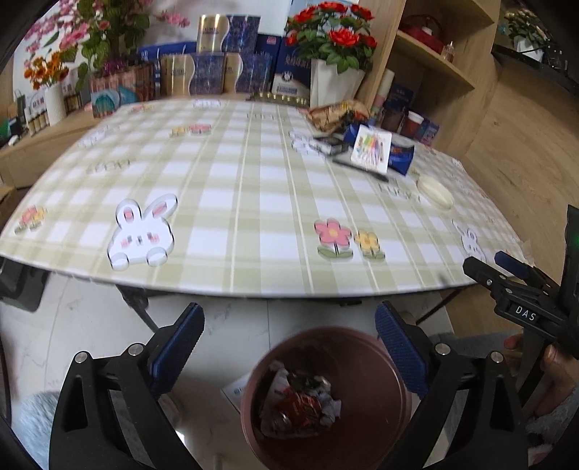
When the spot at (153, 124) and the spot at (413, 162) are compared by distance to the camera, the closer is the spot at (153, 124).
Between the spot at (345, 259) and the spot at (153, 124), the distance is four hundred forty-eight millimetres.
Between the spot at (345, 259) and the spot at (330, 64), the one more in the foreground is the spot at (345, 259).
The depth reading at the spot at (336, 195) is two hundred eighty-six millimetres.
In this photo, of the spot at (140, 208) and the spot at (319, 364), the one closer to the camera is the spot at (140, 208).
